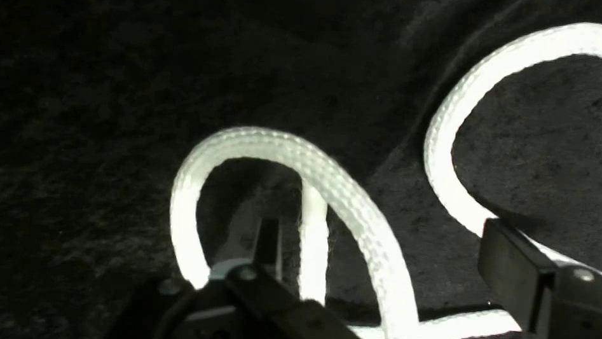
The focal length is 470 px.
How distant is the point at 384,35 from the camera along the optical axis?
225 mm

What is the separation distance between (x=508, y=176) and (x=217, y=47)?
0.545 feet

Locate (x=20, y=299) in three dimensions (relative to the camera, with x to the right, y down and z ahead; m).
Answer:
(-0.158, 0.073, 0.260)

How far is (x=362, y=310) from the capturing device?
27.4 centimetres

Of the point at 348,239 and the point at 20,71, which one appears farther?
the point at 348,239

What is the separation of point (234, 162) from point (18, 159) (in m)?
0.108

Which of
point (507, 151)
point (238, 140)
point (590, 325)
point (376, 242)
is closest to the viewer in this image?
point (590, 325)

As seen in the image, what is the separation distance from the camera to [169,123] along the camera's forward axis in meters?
0.233

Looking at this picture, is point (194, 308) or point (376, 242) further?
point (376, 242)

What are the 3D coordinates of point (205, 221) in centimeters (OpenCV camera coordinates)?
(-5.2, 2.8, 25.1)

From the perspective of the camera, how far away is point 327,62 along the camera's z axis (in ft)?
0.746

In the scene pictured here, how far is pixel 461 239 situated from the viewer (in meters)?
0.262

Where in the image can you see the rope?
(378, 247)

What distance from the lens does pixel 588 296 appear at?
110mm

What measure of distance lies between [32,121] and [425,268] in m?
0.222

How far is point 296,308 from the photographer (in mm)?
99

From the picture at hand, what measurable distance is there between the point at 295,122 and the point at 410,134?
6.0 centimetres

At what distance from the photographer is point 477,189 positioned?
0.832ft
